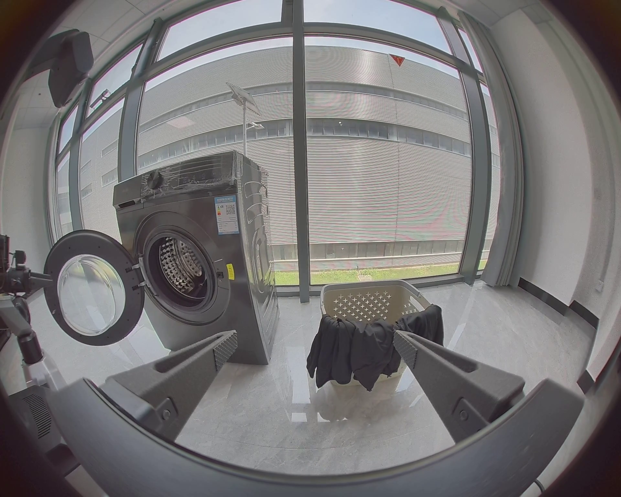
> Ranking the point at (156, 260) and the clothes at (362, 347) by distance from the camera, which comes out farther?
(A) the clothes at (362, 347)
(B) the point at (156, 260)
(B) the point at (156, 260)
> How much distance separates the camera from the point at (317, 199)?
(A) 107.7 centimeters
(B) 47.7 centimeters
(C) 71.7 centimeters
(A) 107.7 centimeters
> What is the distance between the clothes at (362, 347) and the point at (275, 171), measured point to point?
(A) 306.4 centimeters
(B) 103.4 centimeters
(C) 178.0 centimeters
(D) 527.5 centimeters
(B) 103.4 centimeters
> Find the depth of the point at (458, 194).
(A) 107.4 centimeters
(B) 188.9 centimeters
(A) 107.4 centimeters
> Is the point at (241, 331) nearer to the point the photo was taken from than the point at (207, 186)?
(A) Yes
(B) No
(B) No
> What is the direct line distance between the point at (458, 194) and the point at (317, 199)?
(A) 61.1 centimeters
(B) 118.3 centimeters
(B) 118.3 centimeters
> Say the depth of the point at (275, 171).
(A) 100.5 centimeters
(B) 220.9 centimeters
(A) 100.5 centimeters
